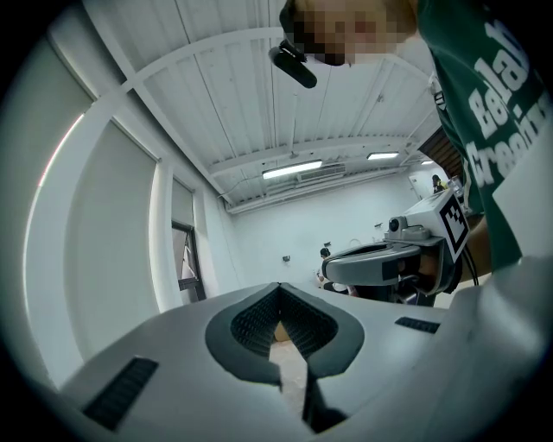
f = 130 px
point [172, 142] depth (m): 1.20
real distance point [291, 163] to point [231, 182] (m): 1.25
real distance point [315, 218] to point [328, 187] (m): 1.00
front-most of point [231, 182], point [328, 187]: point [231, 182]
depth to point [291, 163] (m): 2.42
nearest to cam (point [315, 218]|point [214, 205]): point [214, 205]
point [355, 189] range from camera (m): 3.37
